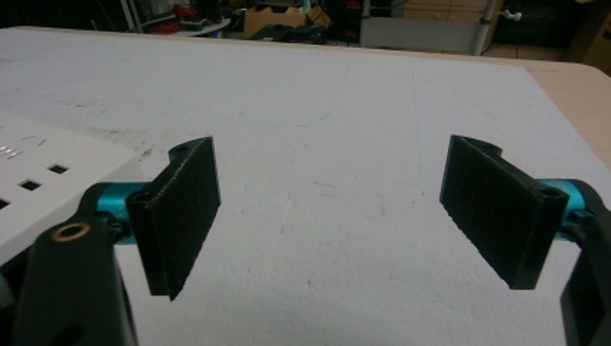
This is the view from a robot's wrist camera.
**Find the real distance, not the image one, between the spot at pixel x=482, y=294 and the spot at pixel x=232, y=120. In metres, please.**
0.210 m

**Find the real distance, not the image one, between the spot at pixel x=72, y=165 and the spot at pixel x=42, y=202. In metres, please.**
0.028 m

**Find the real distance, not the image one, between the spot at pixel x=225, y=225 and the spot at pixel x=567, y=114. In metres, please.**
0.296 m

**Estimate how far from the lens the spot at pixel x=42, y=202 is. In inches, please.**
5.6 in

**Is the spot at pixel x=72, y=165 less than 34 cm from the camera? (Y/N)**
Y

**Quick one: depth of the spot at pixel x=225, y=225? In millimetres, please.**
170 mm

